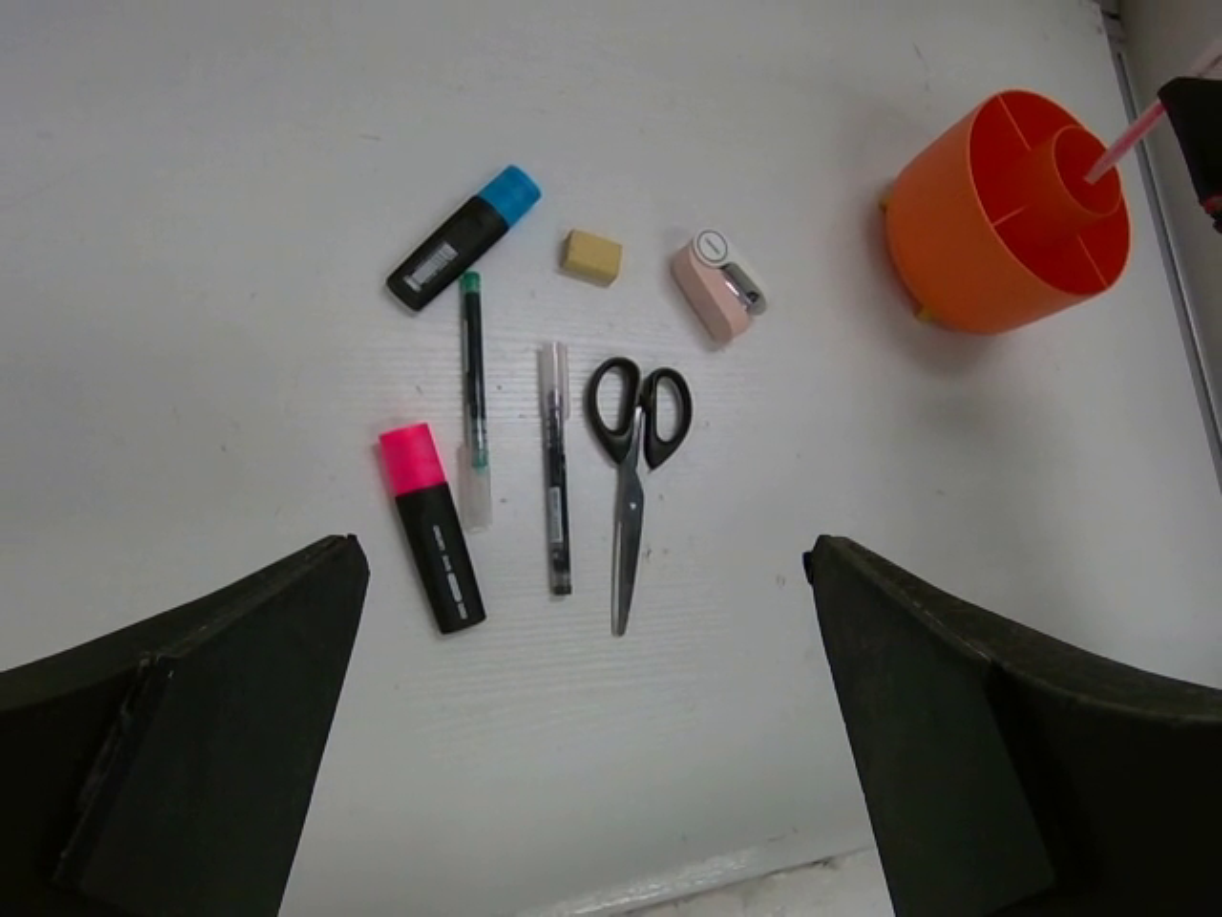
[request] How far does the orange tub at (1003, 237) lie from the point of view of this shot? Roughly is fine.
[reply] about 48cm
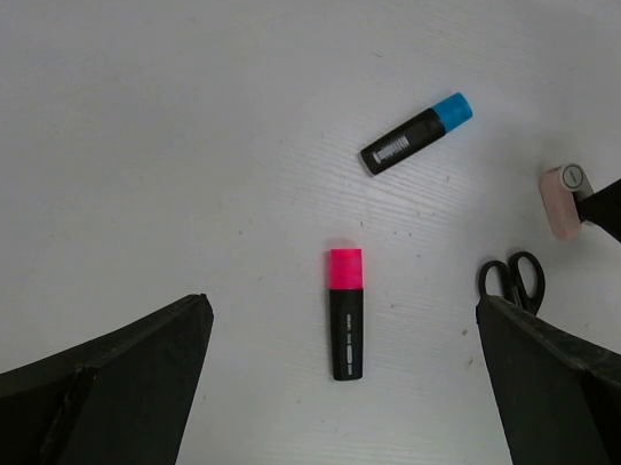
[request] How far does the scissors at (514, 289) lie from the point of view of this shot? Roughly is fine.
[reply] about 40cm
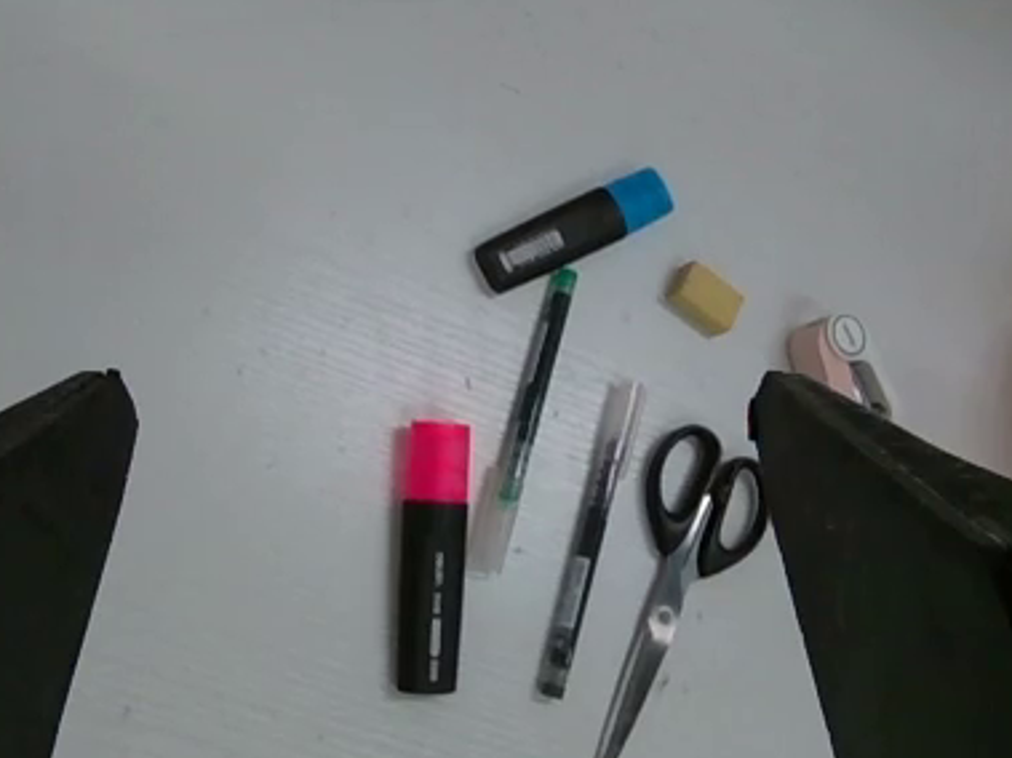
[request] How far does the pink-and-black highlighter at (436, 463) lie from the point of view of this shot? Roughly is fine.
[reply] about 42cm
